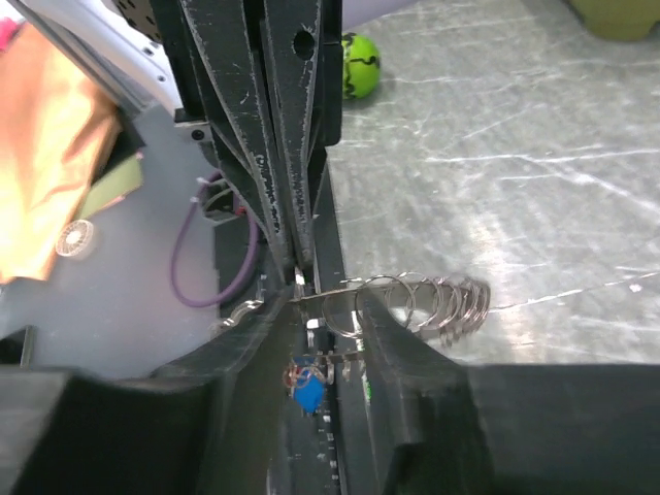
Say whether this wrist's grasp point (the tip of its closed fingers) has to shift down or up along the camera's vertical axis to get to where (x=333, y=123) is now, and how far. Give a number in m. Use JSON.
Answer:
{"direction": "up", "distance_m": 0.077}

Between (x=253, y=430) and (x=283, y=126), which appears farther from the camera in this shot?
(x=283, y=126)

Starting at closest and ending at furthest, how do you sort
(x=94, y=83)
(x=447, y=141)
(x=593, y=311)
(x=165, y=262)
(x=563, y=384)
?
(x=563, y=384) < (x=593, y=311) < (x=447, y=141) < (x=165, y=262) < (x=94, y=83)

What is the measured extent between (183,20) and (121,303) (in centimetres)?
47.7

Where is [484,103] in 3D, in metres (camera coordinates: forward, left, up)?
(0.495, -0.180, 0.174)

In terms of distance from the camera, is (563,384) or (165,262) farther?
(165,262)

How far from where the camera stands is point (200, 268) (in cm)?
51.3

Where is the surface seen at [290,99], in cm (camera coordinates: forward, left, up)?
(13.8, 1.6, 5.0)

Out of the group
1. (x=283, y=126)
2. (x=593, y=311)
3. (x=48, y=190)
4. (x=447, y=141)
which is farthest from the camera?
(x=48, y=190)

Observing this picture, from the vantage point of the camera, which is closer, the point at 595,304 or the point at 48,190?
the point at 595,304

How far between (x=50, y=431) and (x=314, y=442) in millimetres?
383

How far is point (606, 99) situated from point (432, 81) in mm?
204

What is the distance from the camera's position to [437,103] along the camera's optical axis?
0.519m

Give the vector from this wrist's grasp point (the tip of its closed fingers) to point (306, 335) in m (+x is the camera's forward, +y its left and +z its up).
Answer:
(0.280, 0.027, -0.077)

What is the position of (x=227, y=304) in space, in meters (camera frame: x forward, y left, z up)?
(0.474, 0.129, -0.069)

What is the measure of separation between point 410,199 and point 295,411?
259mm

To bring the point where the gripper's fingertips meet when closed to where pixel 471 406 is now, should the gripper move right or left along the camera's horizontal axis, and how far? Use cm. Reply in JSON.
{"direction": "right", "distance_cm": 1.6}

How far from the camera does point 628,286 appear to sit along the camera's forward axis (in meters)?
0.353

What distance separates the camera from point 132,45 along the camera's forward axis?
388 mm

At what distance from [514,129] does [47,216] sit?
0.682 meters

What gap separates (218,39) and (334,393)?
1.111 feet

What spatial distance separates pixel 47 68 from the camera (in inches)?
27.90

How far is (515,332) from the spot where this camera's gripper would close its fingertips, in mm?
279

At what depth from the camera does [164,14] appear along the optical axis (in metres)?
0.145

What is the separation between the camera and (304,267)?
0.478 feet

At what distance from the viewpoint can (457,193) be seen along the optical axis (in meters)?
0.450

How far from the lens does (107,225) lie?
2.010 ft
